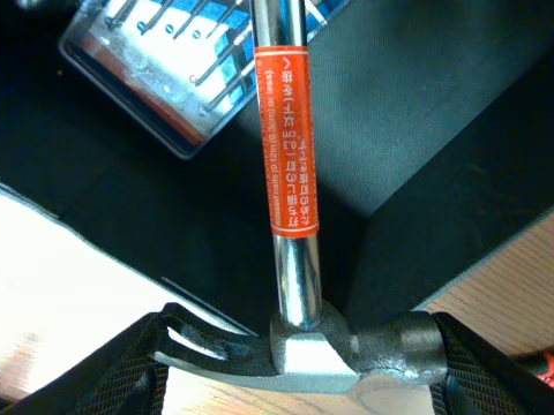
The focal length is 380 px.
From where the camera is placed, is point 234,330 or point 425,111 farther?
point 425,111

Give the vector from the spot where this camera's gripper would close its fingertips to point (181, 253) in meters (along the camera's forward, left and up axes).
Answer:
(0.055, 0.041, 0.016)

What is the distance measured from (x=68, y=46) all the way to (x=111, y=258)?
9.4 cm

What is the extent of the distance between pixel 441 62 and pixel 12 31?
0.182 meters

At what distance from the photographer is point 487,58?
159mm

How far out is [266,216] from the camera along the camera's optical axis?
207 millimetres

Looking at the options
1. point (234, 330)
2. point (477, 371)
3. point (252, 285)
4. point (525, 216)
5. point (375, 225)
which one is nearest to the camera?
point (477, 371)

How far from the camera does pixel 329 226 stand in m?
0.208

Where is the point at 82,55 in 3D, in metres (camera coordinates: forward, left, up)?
(0.161, 0.082, 0.064)

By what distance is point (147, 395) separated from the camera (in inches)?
3.69

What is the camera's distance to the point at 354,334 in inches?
3.47

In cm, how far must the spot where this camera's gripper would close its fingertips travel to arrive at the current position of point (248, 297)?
6.4

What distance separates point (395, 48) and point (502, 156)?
0.211ft

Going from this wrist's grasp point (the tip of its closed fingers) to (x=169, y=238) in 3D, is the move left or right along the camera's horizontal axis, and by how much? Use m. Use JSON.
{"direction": "left", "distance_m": 0.047}

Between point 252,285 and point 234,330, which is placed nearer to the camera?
point 234,330

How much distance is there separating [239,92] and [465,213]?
0.106 m

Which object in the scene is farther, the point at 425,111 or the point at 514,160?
the point at 425,111

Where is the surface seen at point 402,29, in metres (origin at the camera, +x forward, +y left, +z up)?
(0.157, -0.054, 0.076)

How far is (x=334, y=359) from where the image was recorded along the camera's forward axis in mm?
83

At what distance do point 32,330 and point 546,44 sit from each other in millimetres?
344

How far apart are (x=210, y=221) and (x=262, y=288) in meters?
0.039

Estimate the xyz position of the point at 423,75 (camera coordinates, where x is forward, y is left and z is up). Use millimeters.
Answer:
(165, -66, 60)

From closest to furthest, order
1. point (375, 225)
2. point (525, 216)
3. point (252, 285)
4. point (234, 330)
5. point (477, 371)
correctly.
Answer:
point (477, 371), point (525, 216), point (234, 330), point (252, 285), point (375, 225)

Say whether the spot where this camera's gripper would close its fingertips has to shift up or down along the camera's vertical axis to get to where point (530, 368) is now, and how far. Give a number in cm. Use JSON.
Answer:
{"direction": "down", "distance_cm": 7.6}

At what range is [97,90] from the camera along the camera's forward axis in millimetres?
169

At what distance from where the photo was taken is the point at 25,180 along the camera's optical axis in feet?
0.408

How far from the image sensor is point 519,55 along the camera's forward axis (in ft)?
0.516
